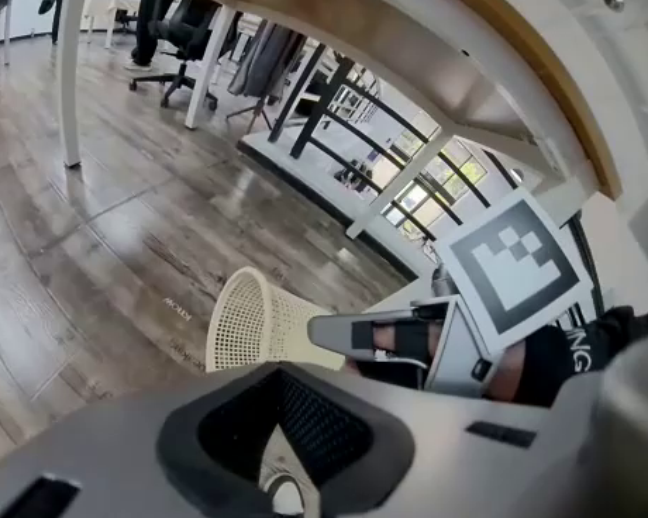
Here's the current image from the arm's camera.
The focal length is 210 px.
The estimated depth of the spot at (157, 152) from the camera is 711 millimeters.
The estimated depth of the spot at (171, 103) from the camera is 1025 millimeters.
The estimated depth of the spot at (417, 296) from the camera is 414 millimeters.
